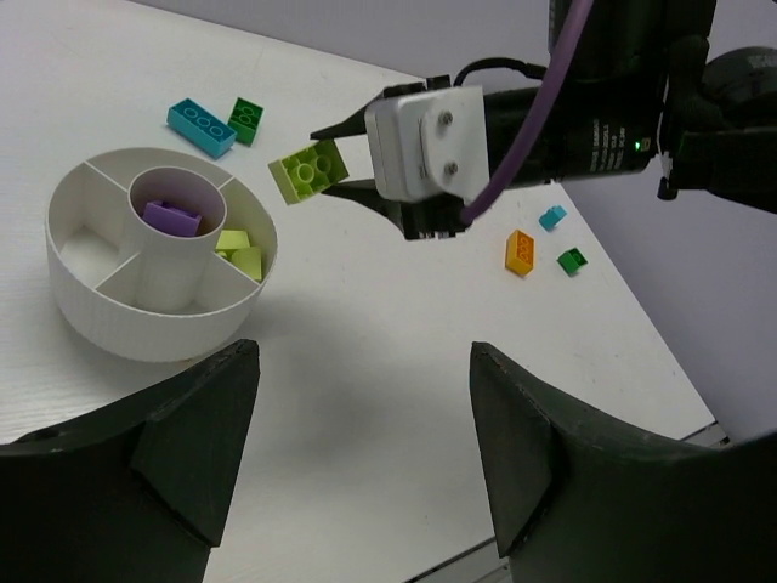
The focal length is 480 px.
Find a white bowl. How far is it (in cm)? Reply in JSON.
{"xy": [152, 333], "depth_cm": 31.1}
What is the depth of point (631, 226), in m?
0.843
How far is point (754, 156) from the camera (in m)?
0.221
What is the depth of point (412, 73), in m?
0.836
